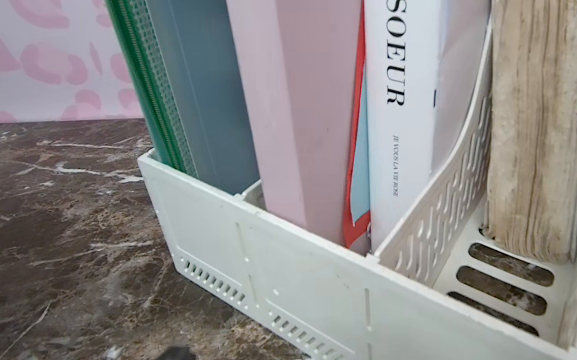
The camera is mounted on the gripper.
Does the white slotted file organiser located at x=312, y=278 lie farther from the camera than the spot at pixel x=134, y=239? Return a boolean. False
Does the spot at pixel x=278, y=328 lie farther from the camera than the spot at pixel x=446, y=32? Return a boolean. True
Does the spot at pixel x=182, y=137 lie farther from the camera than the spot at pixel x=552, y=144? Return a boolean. True
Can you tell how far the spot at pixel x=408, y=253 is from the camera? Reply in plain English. The camera is 20.2 centimeters from the spot at pixel x=408, y=253.
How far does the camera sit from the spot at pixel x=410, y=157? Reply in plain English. Its depth is about 20.8 centimeters.
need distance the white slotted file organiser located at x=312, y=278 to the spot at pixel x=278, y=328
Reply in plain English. ~6.6 centimeters
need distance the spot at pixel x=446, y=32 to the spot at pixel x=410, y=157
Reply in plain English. Just about 6.7 centimeters.
